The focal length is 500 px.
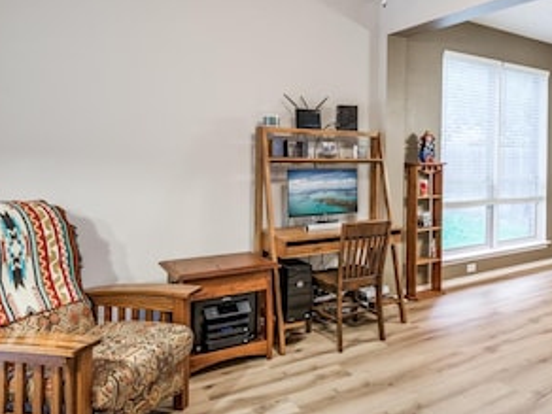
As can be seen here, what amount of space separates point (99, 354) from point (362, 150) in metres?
2.60

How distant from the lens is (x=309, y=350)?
354 centimetres

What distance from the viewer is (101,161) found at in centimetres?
349

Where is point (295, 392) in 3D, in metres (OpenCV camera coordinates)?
(0.15, 1.03, 2.97)

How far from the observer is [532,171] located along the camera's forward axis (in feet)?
18.0

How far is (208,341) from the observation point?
330cm

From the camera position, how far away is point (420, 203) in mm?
4615

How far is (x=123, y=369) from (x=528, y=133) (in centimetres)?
495

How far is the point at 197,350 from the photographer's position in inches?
130

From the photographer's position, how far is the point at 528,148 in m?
5.42

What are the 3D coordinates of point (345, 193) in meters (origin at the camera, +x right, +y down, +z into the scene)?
(0.60, -0.11, 4.13)

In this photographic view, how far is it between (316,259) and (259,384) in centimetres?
140

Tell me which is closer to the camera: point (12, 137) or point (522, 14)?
point (12, 137)

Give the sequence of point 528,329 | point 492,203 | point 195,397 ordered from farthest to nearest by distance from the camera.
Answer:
1. point 492,203
2. point 528,329
3. point 195,397

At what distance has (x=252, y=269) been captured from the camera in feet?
11.1

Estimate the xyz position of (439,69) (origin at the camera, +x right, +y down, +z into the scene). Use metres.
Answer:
(1.63, -1.37, 4.63)

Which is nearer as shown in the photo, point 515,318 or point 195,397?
point 195,397

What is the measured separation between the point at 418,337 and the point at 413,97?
222cm

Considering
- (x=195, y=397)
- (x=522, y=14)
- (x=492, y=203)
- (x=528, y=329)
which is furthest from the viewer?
(x=492, y=203)

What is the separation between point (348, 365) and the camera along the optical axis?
128 inches

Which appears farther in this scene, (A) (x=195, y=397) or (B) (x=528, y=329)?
(B) (x=528, y=329)

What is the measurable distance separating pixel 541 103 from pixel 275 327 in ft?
13.7

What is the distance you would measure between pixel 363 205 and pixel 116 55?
2229 mm
